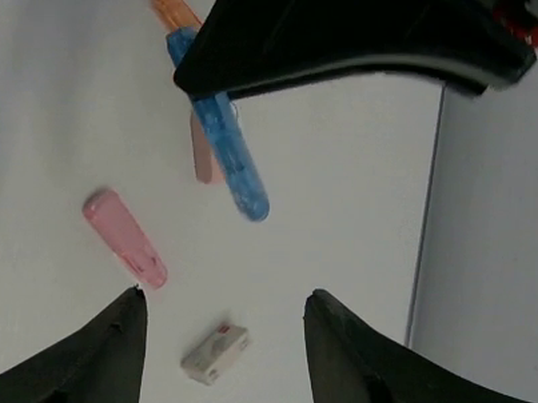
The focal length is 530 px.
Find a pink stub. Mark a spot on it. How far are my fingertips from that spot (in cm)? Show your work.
Where the fingertips would meet: at (225, 301), depth ≈ 14.9 cm
Pink stub: at (108, 215), depth ≈ 36.7 cm
Forward = object depth - fingertip depth = 36.7 - 14.9 = 21.8 cm
Right of the fingertips ≈ -8.5 cm
Down from the fingertips ≈ -2.8 cm
Straight-line distance = √(forward² + right² + down²) = √(21.8² + (-8.5)² + (-2.8)²) = 23.6 cm
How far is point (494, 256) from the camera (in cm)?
66.6
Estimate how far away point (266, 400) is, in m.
0.490
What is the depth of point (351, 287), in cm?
56.9
